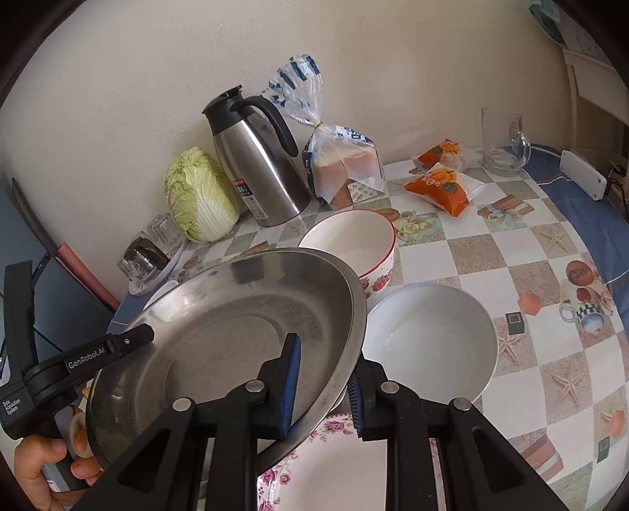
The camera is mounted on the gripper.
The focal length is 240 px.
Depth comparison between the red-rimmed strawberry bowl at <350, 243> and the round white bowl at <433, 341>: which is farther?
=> the red-rimmed strawberry bowl
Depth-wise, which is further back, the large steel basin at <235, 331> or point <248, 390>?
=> the large steel basin at <235, 331>
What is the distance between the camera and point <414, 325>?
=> 0.201m
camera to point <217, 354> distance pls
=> 0.170m
